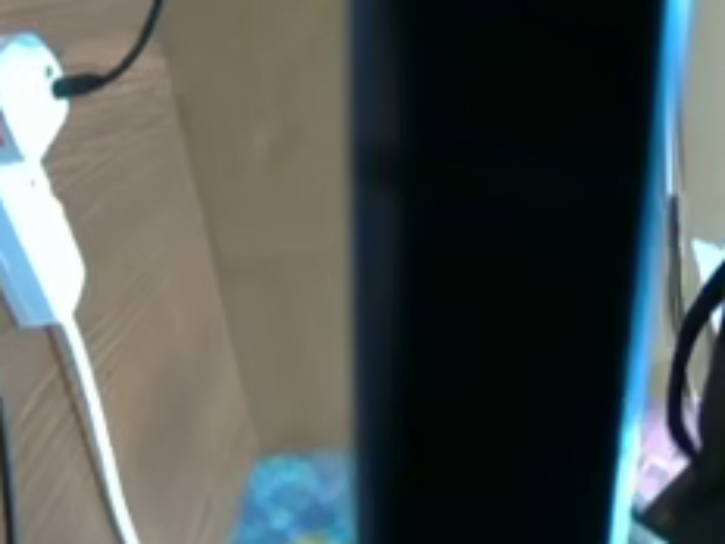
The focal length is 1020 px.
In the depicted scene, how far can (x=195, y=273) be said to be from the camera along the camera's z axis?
918mm

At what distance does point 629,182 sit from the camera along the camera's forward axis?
0.04 metres

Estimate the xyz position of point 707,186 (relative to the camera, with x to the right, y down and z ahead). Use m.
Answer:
(0.328, -0.081, 0.955)

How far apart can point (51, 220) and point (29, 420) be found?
0.358 feet

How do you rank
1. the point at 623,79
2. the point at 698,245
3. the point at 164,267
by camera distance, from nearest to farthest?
1. the point at 623,79
2. the point at 164,267
3. the point at 698,245

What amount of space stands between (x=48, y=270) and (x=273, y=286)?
461 mm

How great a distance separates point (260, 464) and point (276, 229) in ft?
0.83

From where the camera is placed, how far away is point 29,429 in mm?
556

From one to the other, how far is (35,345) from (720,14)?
65.6cm

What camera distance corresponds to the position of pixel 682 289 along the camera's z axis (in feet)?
3.23

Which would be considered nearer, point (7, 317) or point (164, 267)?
point (7, 317)

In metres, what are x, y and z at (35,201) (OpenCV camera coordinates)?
(-0.171, -0.036, 0.550)

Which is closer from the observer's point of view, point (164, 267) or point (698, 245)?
point (164, 267)

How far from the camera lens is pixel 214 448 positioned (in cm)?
88.5

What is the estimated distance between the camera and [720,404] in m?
0.27

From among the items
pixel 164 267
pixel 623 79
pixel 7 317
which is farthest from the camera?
pixel 164 267

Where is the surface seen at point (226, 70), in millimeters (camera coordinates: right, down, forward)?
(-122, -181, 950)

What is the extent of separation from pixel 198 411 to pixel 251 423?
18.2 centimetres

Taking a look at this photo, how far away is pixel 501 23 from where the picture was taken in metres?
0.04

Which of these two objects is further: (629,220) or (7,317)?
(7,317)

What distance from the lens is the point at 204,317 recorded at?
3.044ft

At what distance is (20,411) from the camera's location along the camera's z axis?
55.2cm

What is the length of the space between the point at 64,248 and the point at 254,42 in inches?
16.35
